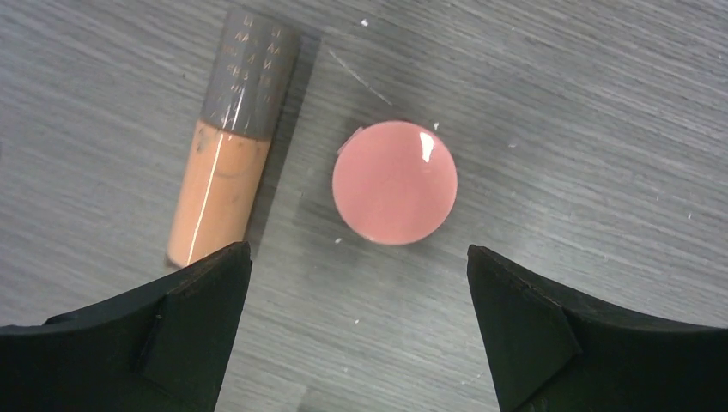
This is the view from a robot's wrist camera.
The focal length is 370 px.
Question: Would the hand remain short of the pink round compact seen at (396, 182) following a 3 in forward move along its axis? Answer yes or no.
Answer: No.

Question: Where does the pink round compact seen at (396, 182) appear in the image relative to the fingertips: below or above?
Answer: Above.

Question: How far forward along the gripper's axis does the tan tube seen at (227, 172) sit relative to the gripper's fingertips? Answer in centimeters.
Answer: Approximately 2.7 cm.

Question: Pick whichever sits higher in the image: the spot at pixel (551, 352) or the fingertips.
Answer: The fingertips.

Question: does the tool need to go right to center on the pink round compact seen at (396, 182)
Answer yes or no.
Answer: Yes.

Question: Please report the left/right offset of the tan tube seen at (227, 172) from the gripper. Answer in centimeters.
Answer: 5.4 cm left.

